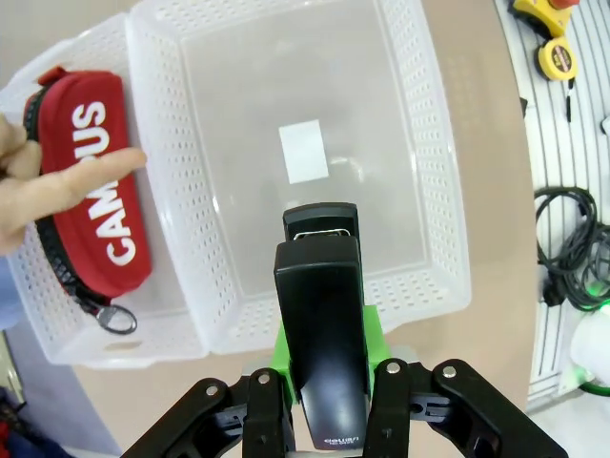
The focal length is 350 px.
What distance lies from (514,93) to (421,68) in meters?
0.128

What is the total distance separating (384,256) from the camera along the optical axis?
0.315 meters

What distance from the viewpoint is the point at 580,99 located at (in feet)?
1.257

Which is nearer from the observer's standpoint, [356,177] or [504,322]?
[356,177]

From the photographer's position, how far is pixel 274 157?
0.301m

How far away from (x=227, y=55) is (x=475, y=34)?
0.769ft

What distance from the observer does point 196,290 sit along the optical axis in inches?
10.38

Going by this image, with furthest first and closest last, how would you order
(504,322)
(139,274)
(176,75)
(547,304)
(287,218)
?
(547,304) → (504,322) → (139,274) → (176,75) → (287,218)

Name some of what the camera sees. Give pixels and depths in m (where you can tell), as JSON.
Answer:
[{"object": "black stapler", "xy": [319, 324], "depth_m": 0.109}, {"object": "pouch", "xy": [97, 195]}, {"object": "yellow tape measure", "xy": [558, 59], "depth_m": 0.338}]

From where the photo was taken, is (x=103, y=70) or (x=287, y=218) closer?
(x=287, y=218)

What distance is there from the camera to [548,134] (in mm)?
402

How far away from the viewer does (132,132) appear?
300 mm

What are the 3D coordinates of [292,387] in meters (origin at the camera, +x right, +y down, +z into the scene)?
(-0.005, 0.055, 0.115)

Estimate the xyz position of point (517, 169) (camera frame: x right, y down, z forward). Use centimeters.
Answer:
(20.6, -6.3, 29.1)

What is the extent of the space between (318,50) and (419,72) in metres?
0.095

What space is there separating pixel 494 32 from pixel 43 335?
559mm

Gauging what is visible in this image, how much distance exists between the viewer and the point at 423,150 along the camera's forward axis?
26.9 cm

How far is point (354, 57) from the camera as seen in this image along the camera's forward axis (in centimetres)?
27.5
